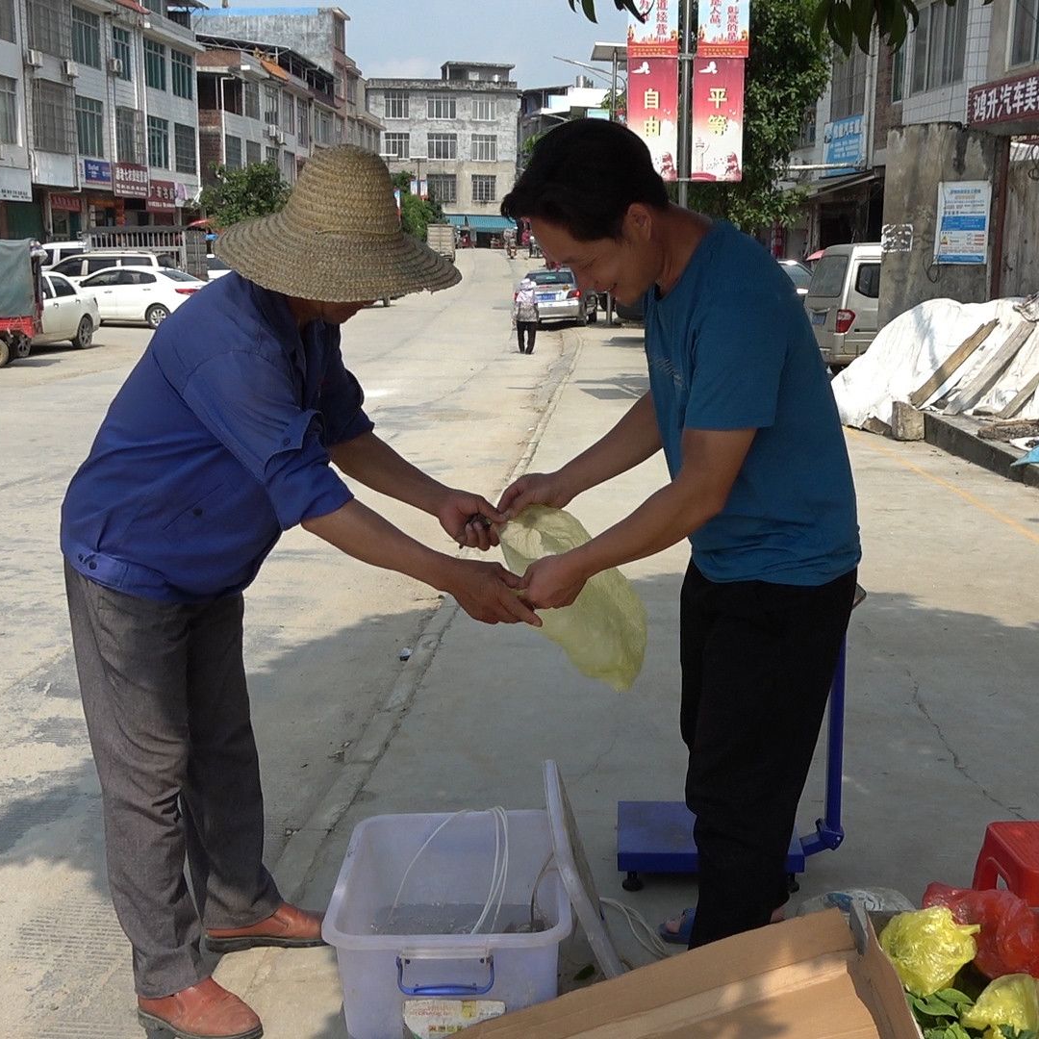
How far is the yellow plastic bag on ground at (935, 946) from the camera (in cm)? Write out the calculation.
Endpoints: (879, 943), (976, 943)
Actual size ≈ 19.1 cm
Size in pixels = 976 - 879 = 97 px
Focal length ≈ 1330 px
Distance = focal length · actual size / size in pixels = 1330 · 19.1 / 97 = 261.9 cm
